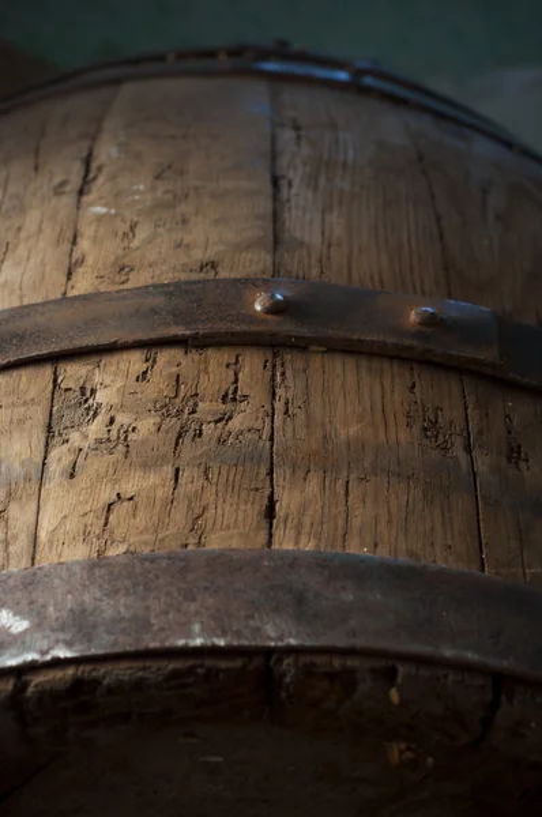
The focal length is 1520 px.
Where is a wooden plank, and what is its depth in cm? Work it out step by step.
Position in the image: (364, 405)
Edge pixels: (335, 94), (388, 552)
Size in pixels = sqrt((388 - 335)**2 + (552 - 94)**2) = 461 px
Actual size ~ 28.0 cm
Depth = focal length * actual size / size in pixels = 1520 * 28.0 / 461 = 92.3 cm
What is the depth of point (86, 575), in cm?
82.6
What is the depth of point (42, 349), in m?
0.943
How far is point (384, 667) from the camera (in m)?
0.804
